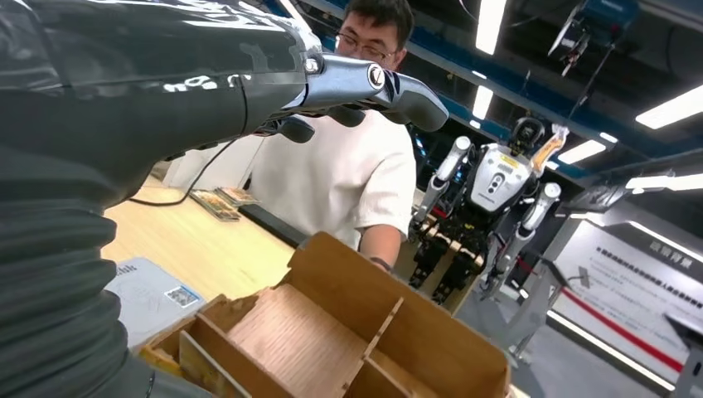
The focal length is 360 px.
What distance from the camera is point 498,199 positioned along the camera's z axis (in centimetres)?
201.5

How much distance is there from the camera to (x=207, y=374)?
182 mm

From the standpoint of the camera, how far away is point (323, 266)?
0.31m

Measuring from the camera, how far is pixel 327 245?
1.024ft

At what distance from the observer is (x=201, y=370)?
0.18 metres

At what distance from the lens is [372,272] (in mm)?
301
